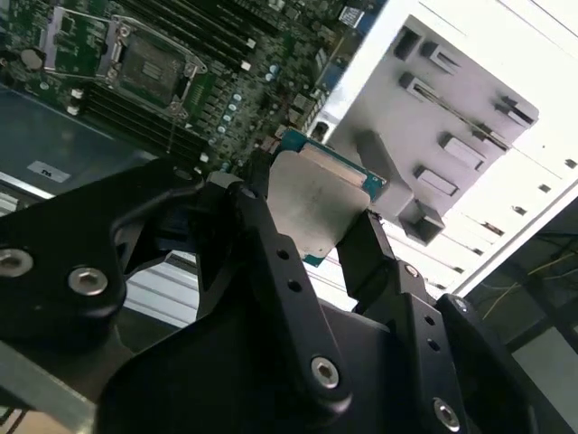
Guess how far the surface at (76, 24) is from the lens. About 35.6 centimetres
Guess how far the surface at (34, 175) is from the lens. About 30.4 centimetres
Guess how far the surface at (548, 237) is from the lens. About 143.1 centimetres
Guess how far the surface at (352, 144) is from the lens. About 42.9 centimetres
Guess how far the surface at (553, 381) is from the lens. About 162.9 centimetres
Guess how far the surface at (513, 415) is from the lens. About 8.3 centimetres
